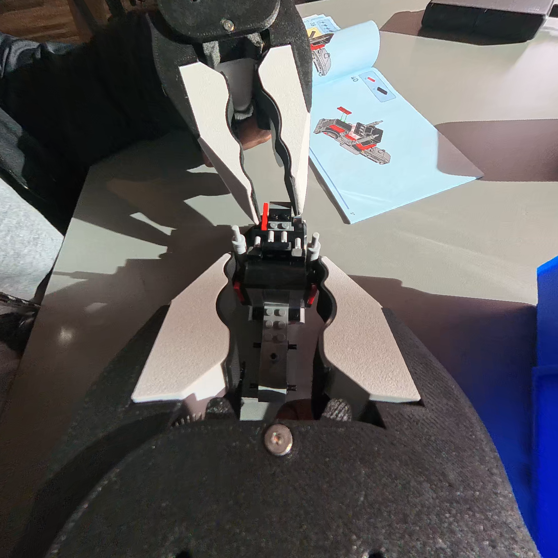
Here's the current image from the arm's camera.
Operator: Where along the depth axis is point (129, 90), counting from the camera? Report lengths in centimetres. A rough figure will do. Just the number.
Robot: 23
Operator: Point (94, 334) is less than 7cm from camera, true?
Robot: no
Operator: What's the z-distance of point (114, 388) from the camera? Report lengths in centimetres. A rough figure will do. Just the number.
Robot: 6
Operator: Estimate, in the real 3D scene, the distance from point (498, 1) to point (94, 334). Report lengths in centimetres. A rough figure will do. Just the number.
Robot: 55
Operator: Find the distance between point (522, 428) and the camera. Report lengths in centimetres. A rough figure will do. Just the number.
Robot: 13
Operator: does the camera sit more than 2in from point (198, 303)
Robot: yes
